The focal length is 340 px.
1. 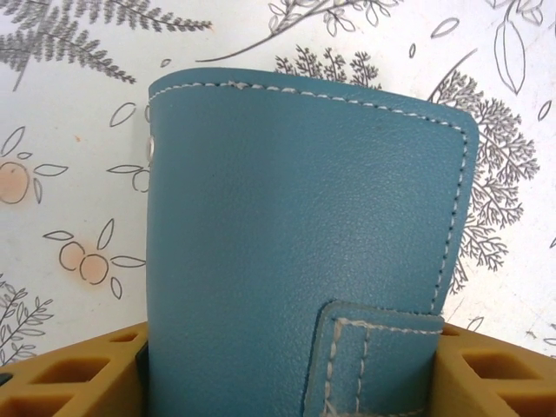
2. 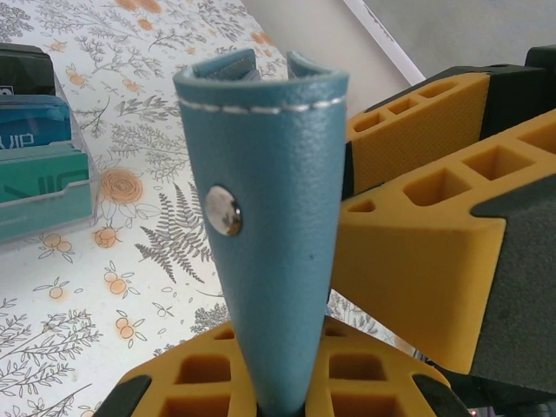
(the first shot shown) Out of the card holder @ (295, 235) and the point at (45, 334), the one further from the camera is the point at (45, 334).
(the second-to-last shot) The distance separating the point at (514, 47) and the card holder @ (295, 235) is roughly 9.0 cm.
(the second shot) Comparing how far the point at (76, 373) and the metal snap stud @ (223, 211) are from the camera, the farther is the point at (76, 373).
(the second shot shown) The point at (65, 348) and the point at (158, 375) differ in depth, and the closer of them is the point at (158, 375).
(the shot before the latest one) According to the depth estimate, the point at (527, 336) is 10.1 cm from the camera.
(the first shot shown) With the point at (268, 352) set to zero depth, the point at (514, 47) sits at 3.4 cm.
